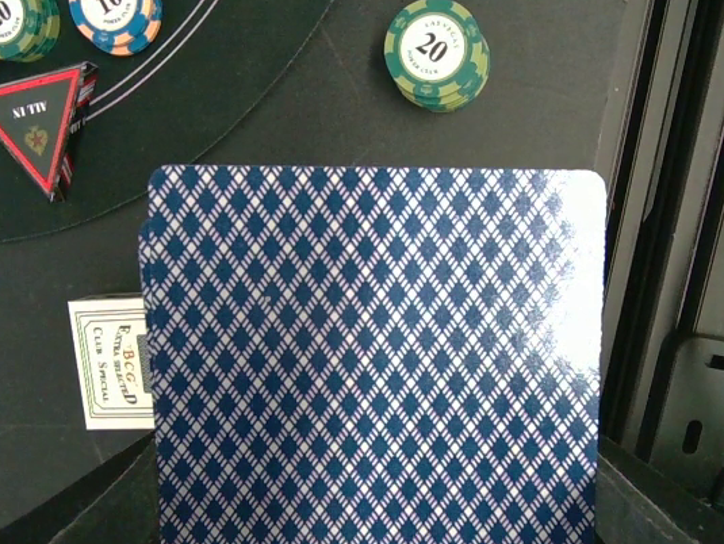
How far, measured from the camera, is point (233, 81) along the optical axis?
0.248 m

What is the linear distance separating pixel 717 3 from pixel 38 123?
311 millimetres

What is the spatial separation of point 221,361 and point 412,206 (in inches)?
1.34

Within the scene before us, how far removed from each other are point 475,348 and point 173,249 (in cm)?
4.4

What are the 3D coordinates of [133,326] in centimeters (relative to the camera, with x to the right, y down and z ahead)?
(-10.8, 2.6, 25.3)

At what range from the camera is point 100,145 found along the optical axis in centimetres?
26.2

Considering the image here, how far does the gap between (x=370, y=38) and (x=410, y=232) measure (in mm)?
193

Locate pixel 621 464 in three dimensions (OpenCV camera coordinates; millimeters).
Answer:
(37, 28, 75)

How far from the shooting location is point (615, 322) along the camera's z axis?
25.3 centimetres

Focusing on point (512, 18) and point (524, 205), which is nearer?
point (524, 205)

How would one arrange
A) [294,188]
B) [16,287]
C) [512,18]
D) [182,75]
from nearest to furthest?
[294,188], [512,18], [182,75], [16,287]

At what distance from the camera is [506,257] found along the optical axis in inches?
2.90

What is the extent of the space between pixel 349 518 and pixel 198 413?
2.7 cm

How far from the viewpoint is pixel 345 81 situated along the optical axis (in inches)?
9.54

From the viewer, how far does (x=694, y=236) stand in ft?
0.754

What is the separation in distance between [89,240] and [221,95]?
10.1 centimetres

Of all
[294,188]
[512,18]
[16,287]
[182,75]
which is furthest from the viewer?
[16,287]

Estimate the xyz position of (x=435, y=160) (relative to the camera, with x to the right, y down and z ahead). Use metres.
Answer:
(0.033, -0.051, 0.241)

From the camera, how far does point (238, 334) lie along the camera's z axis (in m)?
0.074

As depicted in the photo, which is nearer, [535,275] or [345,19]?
[535,275]

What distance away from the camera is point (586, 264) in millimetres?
74

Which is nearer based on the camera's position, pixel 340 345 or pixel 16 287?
pixel 340 345

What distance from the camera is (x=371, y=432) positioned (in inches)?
2.94
